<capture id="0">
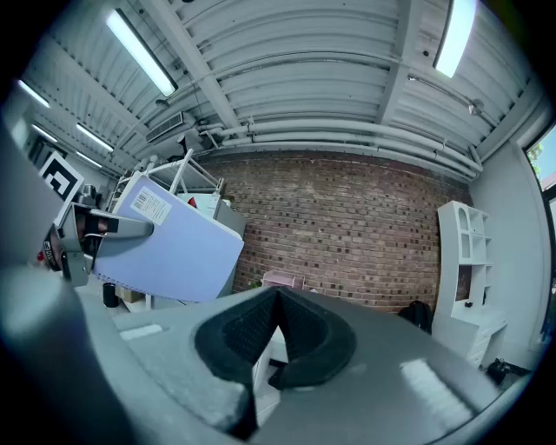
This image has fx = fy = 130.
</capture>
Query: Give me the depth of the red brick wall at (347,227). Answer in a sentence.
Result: The red brick wall at (347,227) lies at roughly 1.22 m from the camera.
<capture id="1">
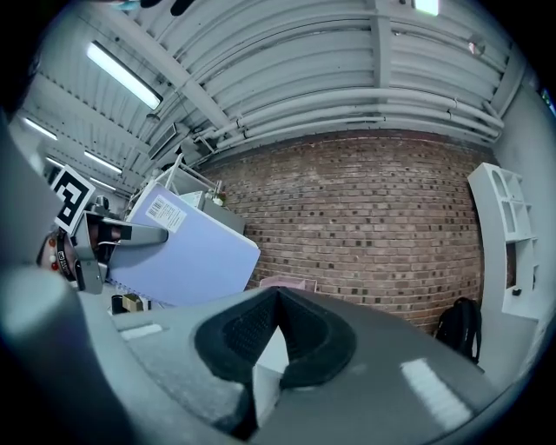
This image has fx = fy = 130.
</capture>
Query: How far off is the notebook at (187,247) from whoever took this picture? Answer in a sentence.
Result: The depth of the notebook at (187,247) is 0.20 m.
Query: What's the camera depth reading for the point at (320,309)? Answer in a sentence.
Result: The distance between the lens and the point at (320,309) is 0.07 m.
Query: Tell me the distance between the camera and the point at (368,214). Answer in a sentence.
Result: The distance between the lens and the point at (368,214) is 0.90 m.
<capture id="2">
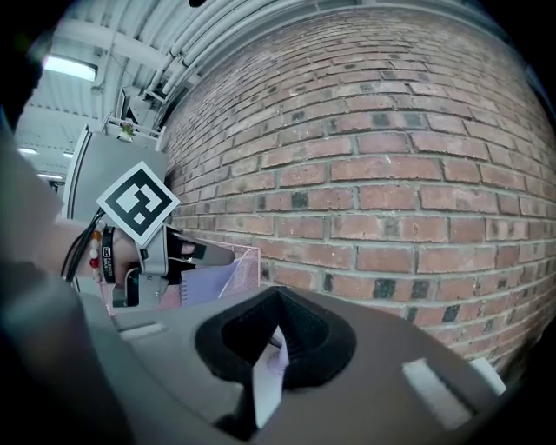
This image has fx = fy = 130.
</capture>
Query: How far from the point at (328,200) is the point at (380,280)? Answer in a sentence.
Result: The distance from the point at (380,280) to the point at (328,200) is 0.19 m.
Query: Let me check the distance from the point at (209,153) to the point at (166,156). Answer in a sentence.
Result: The segment joining the point at (209,153) and the point at (166,156) has a length of 0.41 m.
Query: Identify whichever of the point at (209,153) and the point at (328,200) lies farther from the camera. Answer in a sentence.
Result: Looking at the point at (209,153) and the point at (328,200), the one further back is the point at (209,153).
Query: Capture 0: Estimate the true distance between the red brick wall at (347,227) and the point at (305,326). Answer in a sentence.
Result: The real-world distance between the red brick wall at (347,227) and the point at (305,326) is approximately 1.34 m.
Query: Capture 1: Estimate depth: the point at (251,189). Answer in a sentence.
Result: The point at (251,189) has a depth from the camera of 1.42 m.
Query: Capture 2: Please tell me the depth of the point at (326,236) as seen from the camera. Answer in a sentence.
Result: The point at (326,236) is at a depth of 0.26 m.
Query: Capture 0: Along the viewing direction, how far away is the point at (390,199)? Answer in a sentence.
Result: The range from the camera to the point at (390,199) is 1.18 m.
